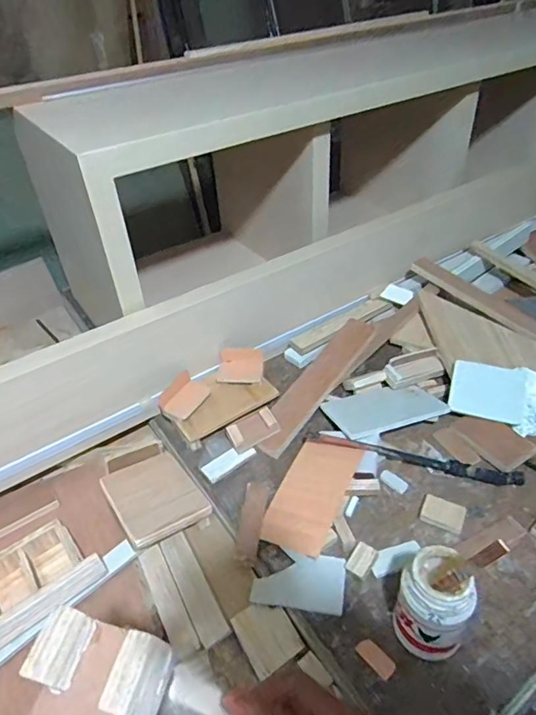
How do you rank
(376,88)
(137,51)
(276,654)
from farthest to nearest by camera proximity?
(137,51)
(376,88)
(276,654)

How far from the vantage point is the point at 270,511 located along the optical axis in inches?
28.27

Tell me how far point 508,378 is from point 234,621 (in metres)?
0.58

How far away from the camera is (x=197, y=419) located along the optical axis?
84.2cm

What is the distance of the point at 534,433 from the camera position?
0.81 meters

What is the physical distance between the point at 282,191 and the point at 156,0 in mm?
1580

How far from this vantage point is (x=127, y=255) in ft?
2.52

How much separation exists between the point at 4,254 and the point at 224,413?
4.825ft

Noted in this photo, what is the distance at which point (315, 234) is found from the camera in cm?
103.3

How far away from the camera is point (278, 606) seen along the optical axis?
0.65 m

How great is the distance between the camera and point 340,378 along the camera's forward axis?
0.92 meters

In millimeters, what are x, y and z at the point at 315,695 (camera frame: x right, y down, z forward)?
(30, 210, 306)

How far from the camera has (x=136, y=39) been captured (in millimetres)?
2145

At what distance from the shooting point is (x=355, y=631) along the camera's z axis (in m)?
0.60

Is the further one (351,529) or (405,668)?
(351,529)

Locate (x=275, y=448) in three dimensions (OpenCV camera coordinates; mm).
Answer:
(13, 152, 826)

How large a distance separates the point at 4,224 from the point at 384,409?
1646 millimetres

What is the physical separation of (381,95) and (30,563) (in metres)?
1.42

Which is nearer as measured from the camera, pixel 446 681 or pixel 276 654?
pixel 446 681

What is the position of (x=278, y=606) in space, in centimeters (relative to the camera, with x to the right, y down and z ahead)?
(1.4, 32.6, 64.6)

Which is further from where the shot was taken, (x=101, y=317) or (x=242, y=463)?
(x=101, y=317)

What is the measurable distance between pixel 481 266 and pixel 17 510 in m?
1.08

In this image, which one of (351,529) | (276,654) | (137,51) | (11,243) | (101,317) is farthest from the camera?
(137,51)
